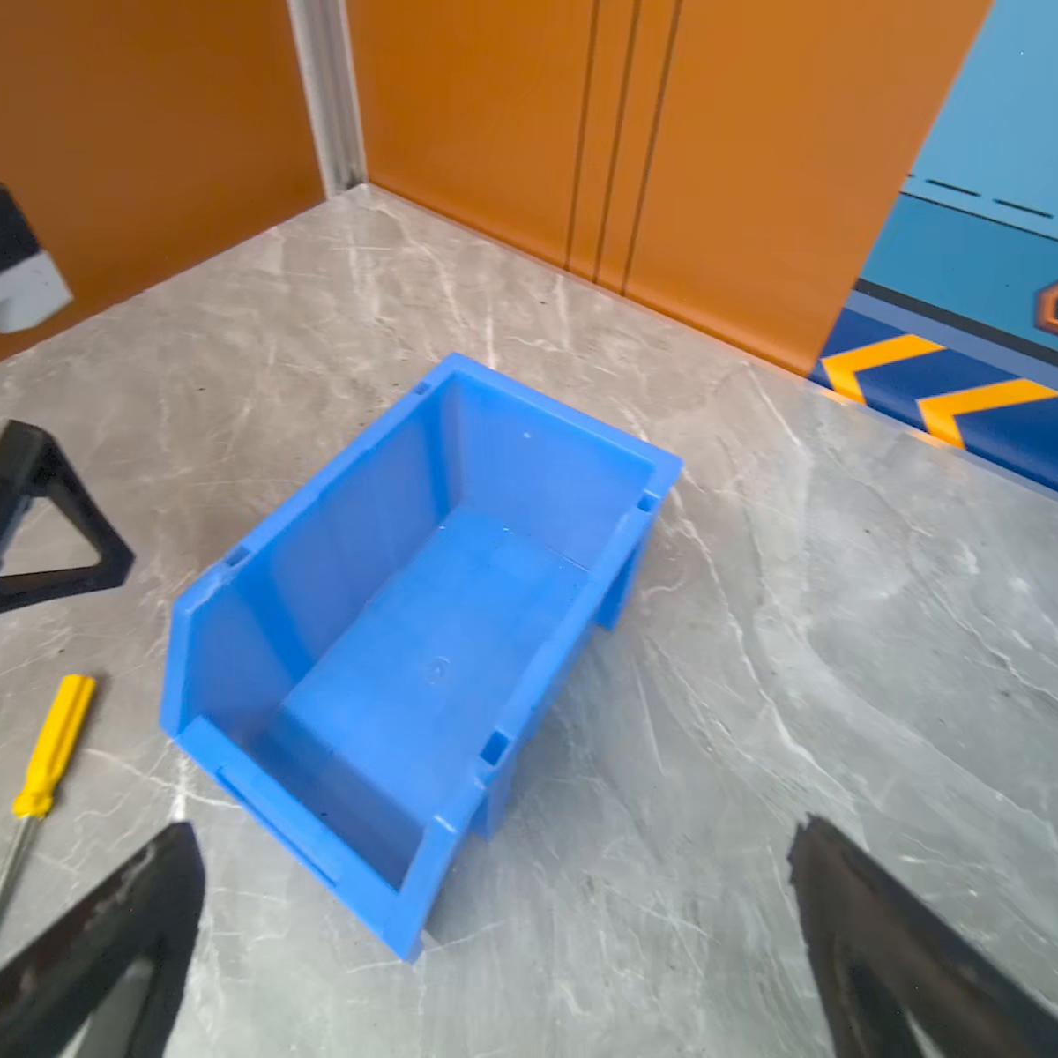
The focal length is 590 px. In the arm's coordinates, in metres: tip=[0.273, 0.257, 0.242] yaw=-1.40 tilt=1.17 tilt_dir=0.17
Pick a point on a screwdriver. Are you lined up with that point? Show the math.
Screwdriver: at (49, 762)
Going straight down, the gripper lands at: (490, 977)
Offset right in the image ≈ -0.232 m
Offset up in the image ≈ 0.088 m
Image right, in the arm's axes = (cos(yaw), sin(yaw)) = (cos(-1.40), sin(-1.40)) = (0.170, -0.985)
Image up, in the arm's axes = (-sin(yaw), cos(yaw)) = (0.985, 0.170)
Move = offset right × image right + offset up × image up = -0.232 × (0.170, -0.985) + 0.088 × (0.985, 0.170) = (0.047, 0.243) m
Goal = tip + move = (0.273, 0.257) + (0.047, 0.243) = (0.320, 0.500) m
Length of the move = √(0.047² + 0.243²) = 0.248 m
Lined up (within 0.02 m)? 0.248 ≥ 0.02, so no
